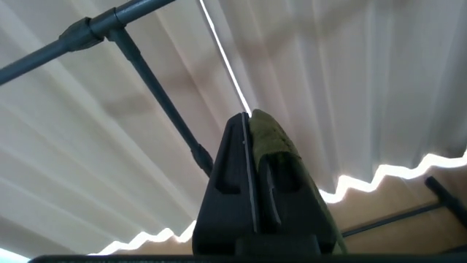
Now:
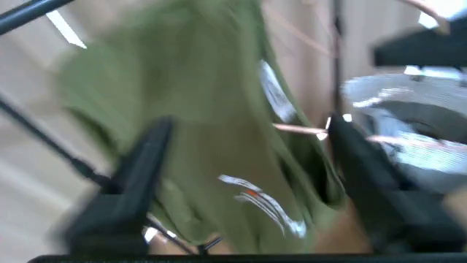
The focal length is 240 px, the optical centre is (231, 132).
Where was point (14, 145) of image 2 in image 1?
[135, 115]
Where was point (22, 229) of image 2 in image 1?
[125, 189]
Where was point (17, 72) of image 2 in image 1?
[152, 45]
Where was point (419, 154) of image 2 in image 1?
out of view
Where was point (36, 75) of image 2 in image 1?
[167, 49]
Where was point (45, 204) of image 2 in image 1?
[147, 173]
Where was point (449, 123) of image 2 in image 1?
out of view
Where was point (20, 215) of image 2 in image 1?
[127, 177]
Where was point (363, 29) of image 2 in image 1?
out of view
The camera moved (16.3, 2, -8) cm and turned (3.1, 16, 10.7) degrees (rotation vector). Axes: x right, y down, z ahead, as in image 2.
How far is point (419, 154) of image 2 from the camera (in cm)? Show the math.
Same point in image 1: out of view, so can't triangulate
Estimated depth ≈ 77.0 cm
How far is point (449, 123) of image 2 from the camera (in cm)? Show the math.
Same point in image 1: out of view, so can't triangulate
Estimated depth ≈ 96.3 cm
